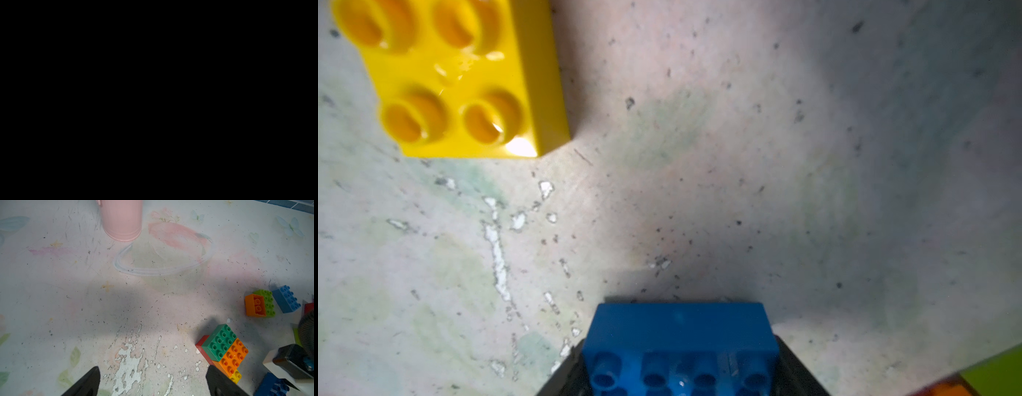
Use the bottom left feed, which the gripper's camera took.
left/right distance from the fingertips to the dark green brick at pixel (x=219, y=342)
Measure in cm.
Probably 12.2 cm right.
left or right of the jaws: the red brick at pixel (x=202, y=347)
Right, no doubt.
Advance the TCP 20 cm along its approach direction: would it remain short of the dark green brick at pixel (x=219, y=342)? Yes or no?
No
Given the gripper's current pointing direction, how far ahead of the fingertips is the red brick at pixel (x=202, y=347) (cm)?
I'd say 9.4 cm.
